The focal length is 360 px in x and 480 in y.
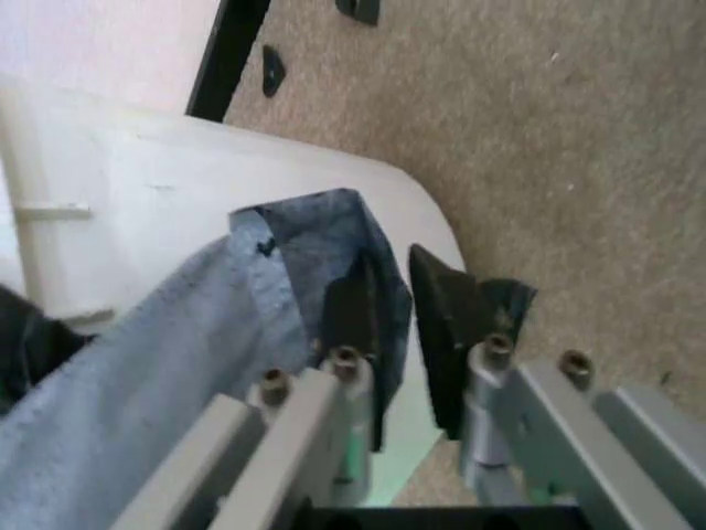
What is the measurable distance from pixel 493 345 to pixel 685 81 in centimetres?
19.3

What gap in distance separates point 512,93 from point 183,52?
0.36 metres

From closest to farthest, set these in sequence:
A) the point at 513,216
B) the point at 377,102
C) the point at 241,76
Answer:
the point at 513,216 < the point at 377,102 < the point at 241,76

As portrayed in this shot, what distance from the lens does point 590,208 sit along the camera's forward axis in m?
0.22

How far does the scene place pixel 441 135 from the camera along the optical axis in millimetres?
283

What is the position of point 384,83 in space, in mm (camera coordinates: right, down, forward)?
(31, -123, 315)

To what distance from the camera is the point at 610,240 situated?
0.21 m

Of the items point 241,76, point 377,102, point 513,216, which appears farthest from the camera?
point 241,76

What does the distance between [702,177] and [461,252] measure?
0.14m

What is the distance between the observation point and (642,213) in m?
0.20

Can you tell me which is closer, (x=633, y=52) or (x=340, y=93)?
(x=633, y=52)

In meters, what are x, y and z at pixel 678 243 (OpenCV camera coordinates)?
(0.182, -0.010, 0.194)

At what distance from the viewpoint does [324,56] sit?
35.9cm

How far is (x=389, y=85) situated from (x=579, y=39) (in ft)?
0.47

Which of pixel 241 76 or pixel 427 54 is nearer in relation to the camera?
pixel 427 54

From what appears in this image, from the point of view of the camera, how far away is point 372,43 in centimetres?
31.9

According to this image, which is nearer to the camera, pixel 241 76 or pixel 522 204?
pixel 522 204

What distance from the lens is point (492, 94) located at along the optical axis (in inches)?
9.99

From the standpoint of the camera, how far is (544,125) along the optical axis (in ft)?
0.76

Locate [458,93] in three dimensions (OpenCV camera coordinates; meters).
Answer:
(0.083, -0.100, 0.271)

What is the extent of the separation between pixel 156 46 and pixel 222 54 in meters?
0.07

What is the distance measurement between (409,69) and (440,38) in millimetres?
31

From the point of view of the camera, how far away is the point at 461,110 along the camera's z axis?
27.0 cm
